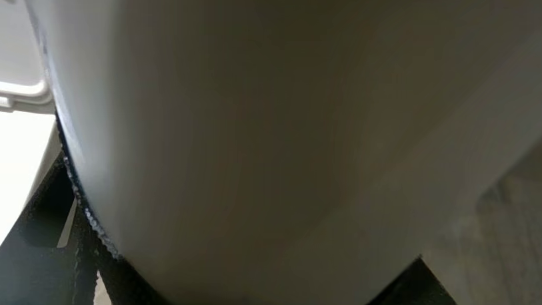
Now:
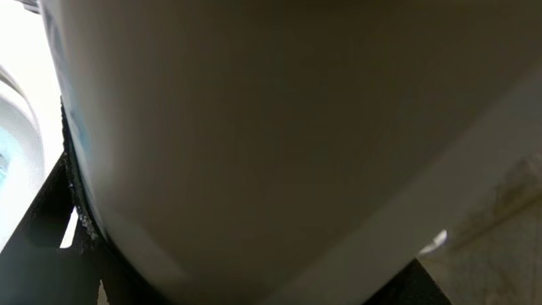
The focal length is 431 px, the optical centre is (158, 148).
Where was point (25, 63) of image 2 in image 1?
out of view
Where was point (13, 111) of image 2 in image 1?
out of view
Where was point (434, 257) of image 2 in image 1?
hidden
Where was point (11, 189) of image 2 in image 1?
out of view
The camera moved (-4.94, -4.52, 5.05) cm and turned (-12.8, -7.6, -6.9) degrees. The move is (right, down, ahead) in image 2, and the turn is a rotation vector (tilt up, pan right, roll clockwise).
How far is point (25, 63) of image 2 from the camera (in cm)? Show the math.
In image 1: out of view, so can't triangulate
Depth ~ 39.9 cm
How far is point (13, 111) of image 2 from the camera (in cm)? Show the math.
In image 1: out of view, so can't triangulate
Depth ~ 48.5 cm
